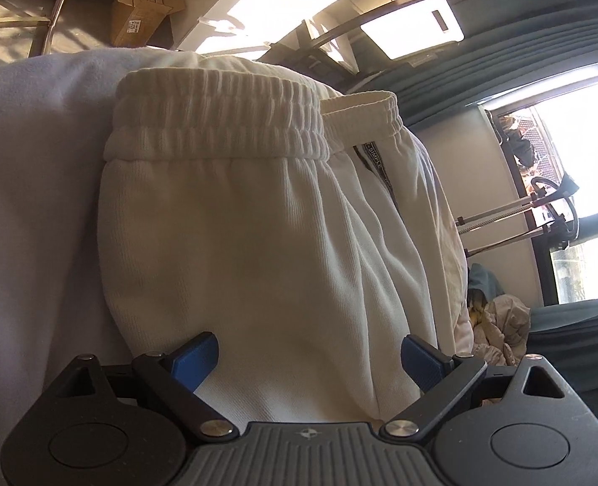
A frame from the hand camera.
| nearest pick (the surface at (496, 180), the surface at (327, 209)) | The surface at (327, 209) |
| viewer distance to the surface at (391, 312) | 22.8 cm |
| the surface at (469, 29) observed depth | 125.2 cm |
| closest to lens, the surface at (422, 202) or the surface at (358, 435) | The surface at (358, 435) |
| real distance the surface at (422, 202) to the surface at (327, 209) | 20.2 cm |
